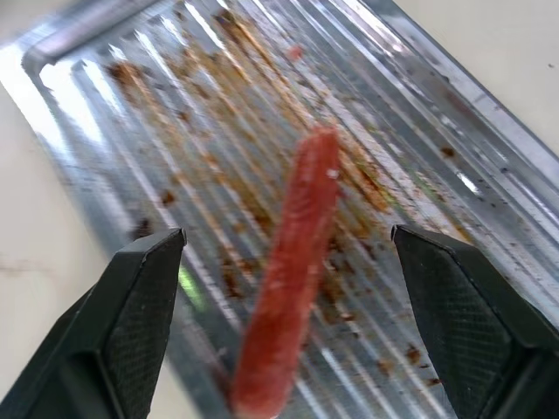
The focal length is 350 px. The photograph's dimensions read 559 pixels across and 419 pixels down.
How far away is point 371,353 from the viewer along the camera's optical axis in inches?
4.72

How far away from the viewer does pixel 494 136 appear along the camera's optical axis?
0.132 metres

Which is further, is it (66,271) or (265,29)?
(265,29)

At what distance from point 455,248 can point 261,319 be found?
6.2 centimetres

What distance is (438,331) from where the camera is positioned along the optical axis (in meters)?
0.076

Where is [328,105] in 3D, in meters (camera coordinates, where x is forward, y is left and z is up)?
(0.143, -0.022, 0.043)

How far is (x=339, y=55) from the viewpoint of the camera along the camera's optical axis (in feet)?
0.483

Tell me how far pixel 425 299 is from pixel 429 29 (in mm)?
121

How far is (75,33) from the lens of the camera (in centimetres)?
14.2

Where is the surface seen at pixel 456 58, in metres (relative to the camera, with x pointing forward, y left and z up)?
(0.142, -0.076, 0.063)

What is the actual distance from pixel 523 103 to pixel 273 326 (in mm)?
130

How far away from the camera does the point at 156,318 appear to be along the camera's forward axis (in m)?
0.077

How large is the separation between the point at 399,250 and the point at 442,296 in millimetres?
27

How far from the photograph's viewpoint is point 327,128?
137mm

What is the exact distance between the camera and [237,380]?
0.112m

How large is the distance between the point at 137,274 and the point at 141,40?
0.124 m

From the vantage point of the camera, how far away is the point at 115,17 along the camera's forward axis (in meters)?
0.147

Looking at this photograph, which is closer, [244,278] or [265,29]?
[244,278]

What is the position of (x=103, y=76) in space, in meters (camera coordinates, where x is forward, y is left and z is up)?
(0.145, 0.073, 0.056)

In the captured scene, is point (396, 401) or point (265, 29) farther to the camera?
point (265, 29)

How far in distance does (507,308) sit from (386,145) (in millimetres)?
88
